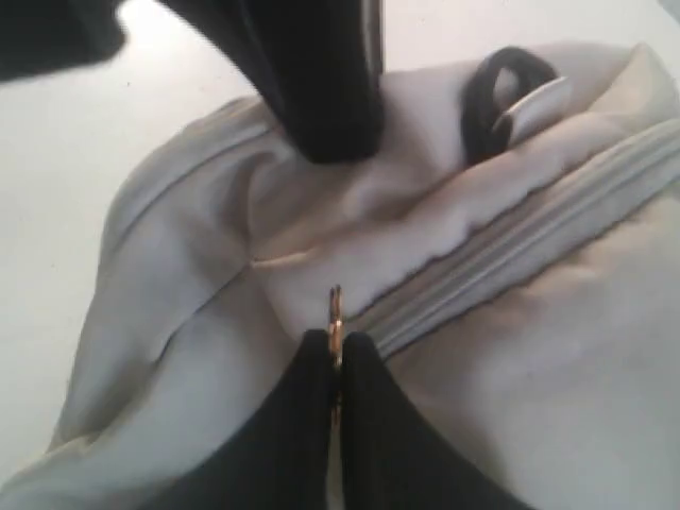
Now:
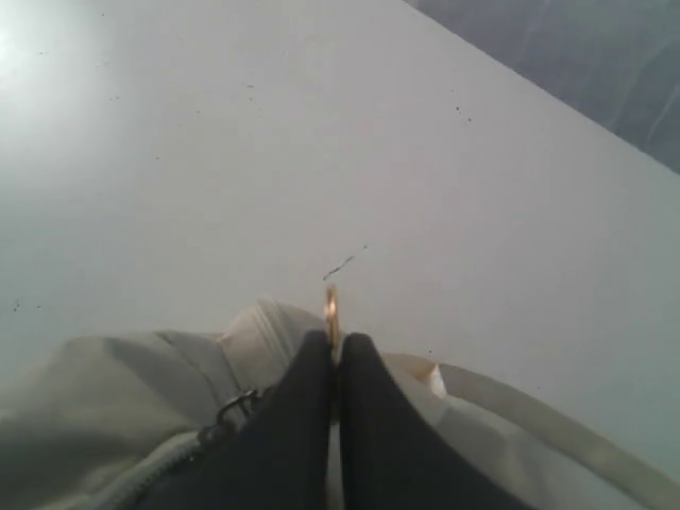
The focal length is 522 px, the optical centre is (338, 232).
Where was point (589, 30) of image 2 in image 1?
out of view
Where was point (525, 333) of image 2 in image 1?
out of view
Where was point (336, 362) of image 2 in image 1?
on the gripper
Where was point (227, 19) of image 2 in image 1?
out of view
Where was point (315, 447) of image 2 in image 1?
on the gripper
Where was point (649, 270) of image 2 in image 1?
out of view
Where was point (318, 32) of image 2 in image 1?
out of view
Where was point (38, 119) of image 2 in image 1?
out of view
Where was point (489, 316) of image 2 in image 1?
out of view
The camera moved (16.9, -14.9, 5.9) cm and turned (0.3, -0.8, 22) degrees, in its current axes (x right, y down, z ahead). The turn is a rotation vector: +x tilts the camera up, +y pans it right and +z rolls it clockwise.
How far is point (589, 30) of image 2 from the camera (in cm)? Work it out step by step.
Match in image 1: out of view, so can't triangulate
Depth ≈ 49.4 cm
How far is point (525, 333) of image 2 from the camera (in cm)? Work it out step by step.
Match in image 1: out of view, so can't triangulate
Depth ≈ 34.5 cm
